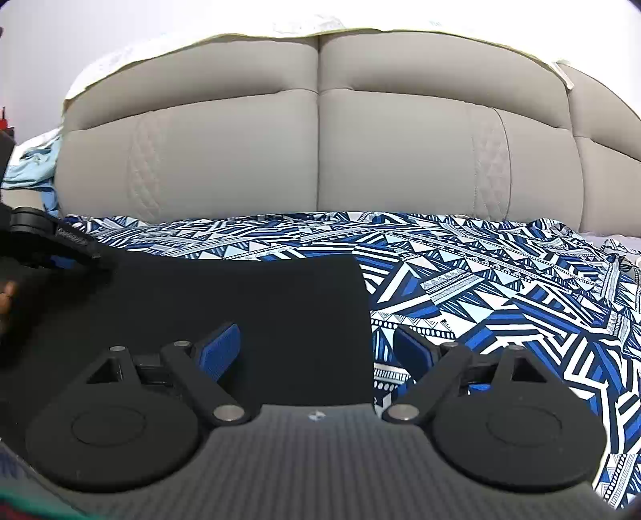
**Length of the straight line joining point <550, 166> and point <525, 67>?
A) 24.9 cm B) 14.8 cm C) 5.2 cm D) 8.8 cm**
A

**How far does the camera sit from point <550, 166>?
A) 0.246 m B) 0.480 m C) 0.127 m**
B

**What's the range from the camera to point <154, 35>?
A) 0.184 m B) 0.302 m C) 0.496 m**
C

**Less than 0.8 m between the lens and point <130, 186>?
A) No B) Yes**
B

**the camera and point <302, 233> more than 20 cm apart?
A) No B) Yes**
B

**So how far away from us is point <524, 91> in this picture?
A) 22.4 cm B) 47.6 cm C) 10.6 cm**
B

